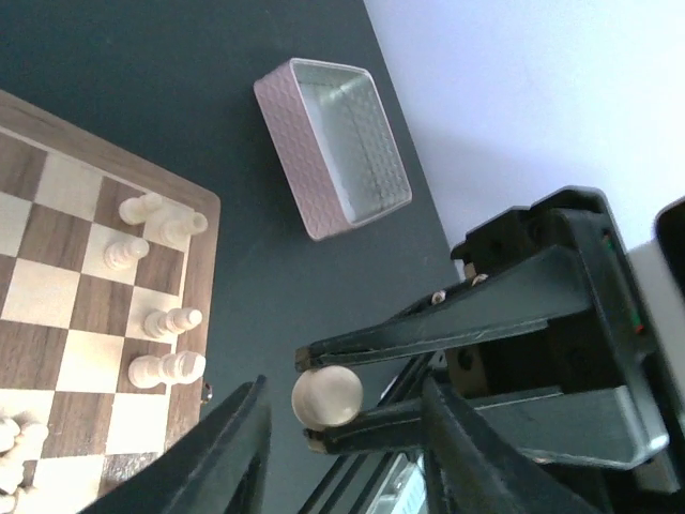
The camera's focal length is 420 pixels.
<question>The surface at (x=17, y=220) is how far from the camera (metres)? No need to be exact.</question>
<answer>Roughly 0.21 m from the viewpoint.</answer>
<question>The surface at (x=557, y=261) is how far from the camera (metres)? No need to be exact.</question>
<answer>Roughly 0.12 m from the viewpoint.</answer>
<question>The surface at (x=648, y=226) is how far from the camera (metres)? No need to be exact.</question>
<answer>Roughly 0.64 m from the viewpoint.</answer>
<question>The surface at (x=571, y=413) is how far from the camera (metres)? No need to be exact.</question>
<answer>Roughly 0.10 m from the viewpoint.</answer>
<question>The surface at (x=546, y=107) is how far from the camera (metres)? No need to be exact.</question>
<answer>Roughly 0.66 m from the viewpoint.</answer>
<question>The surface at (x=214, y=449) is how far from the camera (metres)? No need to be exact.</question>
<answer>Roughly 0.06 m from the viewpoint.</answer>
